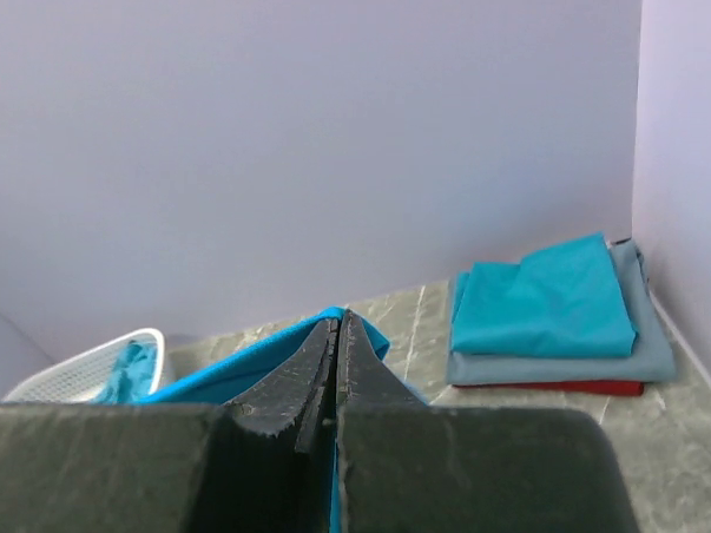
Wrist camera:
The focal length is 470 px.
### how far away is the spot at pixel (645, 202) from the camera in this shot
Use inches. Round it. Number only.
27

### The spot at pixel (472, 244) — depth? Use inches. Round it. Number only.
31

### What's the camera's distance to the spot at pixel (364, 350)? Use inches. Round it. Number only.
4

### Distance of the spot at pixel (690, 163) from the lens? Use inches. Round it. Number only.
21

### So how far away from us is the spot at pixel (578, 53) in this picture? Use inches. Round it. Number only.
23

### The spot at pixel (72, 118) vs the spot at pixel (673, 122), which is nearer the lens?
spot at pixel (673, 122)

